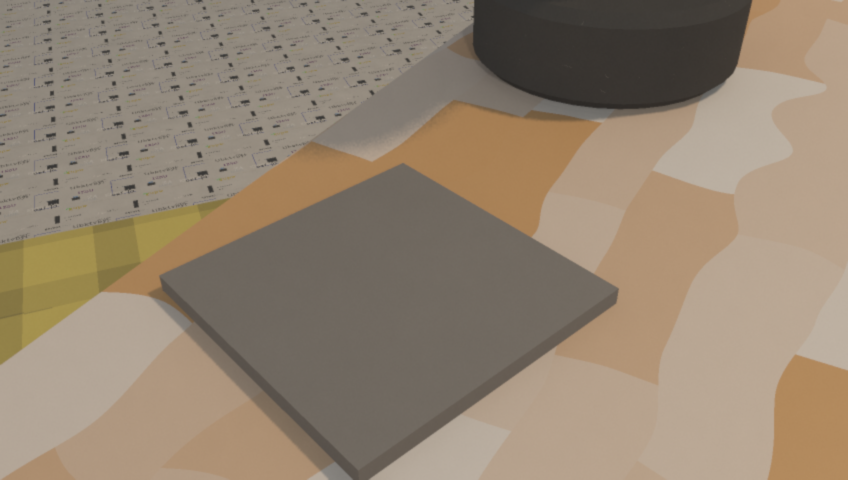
**Question:** Camera distance of the point at 522,222? Roughly is fine.
**Answer:** 0.23 m.

**Question:** What's the distance from my viewpoint to the tile at pixel 385,311? Roughly is fine.
**Answer:** 0.20 m.

**Question:** Range to the point at 413,306? Roughly is fine.
**Answer:** 0.20 m.

**Question:** When you look at this picture and think about how far things are from the camera, which would you say is nearer, the point at 591,32 or the point at 322,415?
**Answer:** The point at 322,415.

**Question:** Pick the farther one: the point at 559,295 or the point at 651,82.
**Answer:** The point at 651,82.

